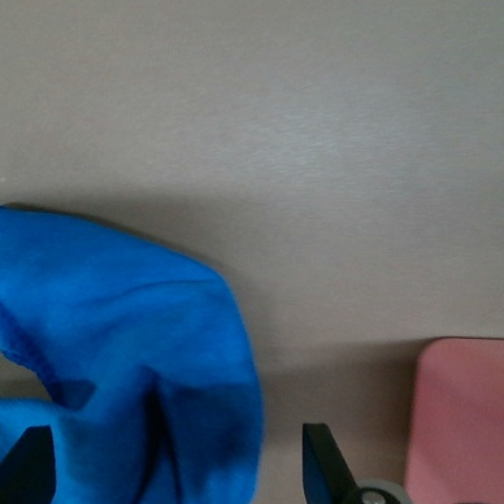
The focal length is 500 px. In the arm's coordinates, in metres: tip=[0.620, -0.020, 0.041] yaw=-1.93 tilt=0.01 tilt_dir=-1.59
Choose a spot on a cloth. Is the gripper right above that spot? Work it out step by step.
Cloth: at (118, 374)
Where the gripper would land: (179, 426)
Error right in the image: about -0.020 m
Error up in the image: about 0.018 m
Image right, in the arm's axes = (cos(yaw), sin(yaw)) = (cos(-1.93), sin(-1.93)) = (-0.352, -0.936)
Image up, in the arm's axes = (-sin(yaw), cos(yaw)) = (0.936, -0.352)
Move = error right * image right + error up * image up = -0.020 * (-0.352, -0.936) + 0.018 * (0.936, -0.352) = (0.024, 0.012) m
Goal = tip + move = (0.620, -0.020) + (0.024, 0.012) = (0.644, -0.008) m
Distance to move = sqrt(0.024^2 + 0.012^2) = 0.027 m
Lined up (within 0.02 m)? 0.027 >= 0.02, so no
